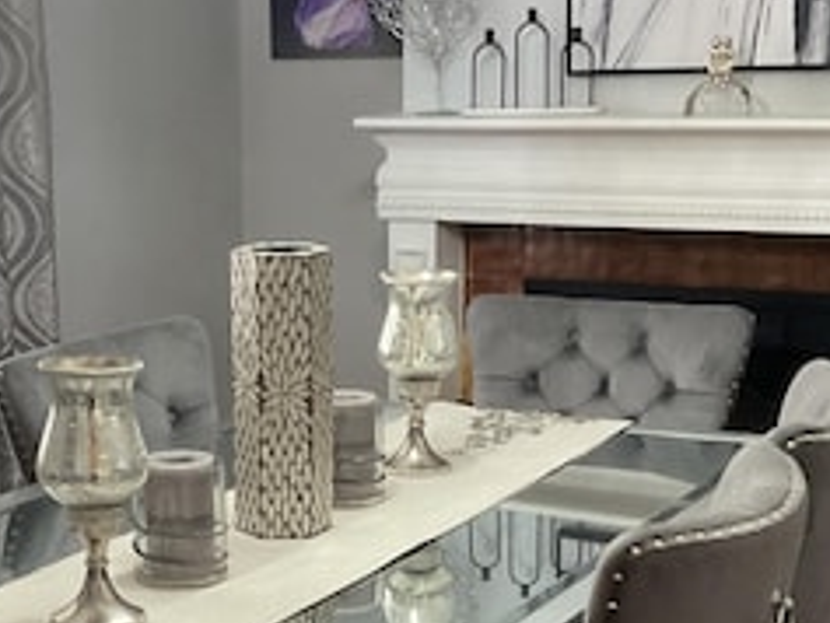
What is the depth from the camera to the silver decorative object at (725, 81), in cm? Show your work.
Opposite edges: (719, 36), (719, 113)
Actual size across the view ≈ 17.8 cm
Apparent size = 113 − 36 = 77 px
Focal length ≈ 1860 px
Depth = focal length × actual size / apparent size = 1860 × 17.8 / 77 = 430.0 cm
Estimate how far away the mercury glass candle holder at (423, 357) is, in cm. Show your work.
Opposite edges: (418, 268), (418, 471)
Actual size across the view ≈ 30.9 cm
Apparent size = 471 − 268 = 203 px
Depth = focal length × actual size / apparent size = 1860 × 30.9 / 203 = 283.1 cm
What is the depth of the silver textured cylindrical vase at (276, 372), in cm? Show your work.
Opposite edges: (280, 241), (283, 540)
Actual size across the view ≈ 39.6 cm
Apparent size = √((283 − 280)² + (540 − 241)²) = 299 px
Depth = focal length × actual size / apparent size = 1860 × 39.6 / 299 = 246.3 cm
